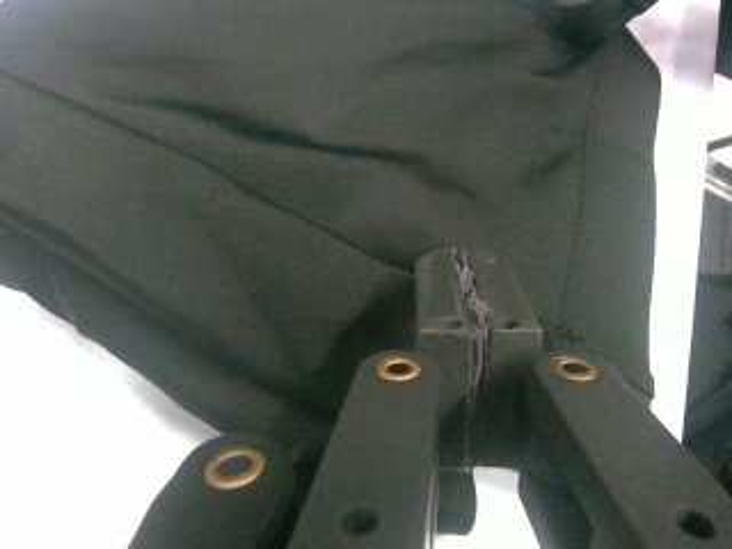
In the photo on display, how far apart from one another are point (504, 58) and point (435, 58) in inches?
1.09

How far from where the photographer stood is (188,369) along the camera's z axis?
0.099 meters

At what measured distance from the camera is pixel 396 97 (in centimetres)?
16.3

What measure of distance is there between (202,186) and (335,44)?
8.2cm

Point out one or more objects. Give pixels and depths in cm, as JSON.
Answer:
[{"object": "dark fabric", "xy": [271, 172], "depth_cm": 12.8}]

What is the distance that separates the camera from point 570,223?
0.151m

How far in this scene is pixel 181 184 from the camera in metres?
0.114

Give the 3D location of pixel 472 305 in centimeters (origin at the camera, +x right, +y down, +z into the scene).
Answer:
(1.8, 0.5, 8.4)

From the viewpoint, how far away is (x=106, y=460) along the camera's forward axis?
11.5 centimetres

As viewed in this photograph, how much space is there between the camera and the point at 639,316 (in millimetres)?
143

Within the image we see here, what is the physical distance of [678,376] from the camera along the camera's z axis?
0.148 m

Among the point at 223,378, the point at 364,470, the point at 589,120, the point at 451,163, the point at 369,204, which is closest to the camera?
the point at 364,470

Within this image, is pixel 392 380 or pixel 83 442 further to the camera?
pixel 83 442

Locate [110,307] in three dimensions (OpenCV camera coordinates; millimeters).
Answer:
(-50, 6, 102)

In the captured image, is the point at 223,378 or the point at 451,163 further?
the point at 451,163

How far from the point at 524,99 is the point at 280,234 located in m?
0.112

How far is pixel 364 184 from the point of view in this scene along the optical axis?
13.7cm

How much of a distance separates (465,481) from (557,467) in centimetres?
2.8
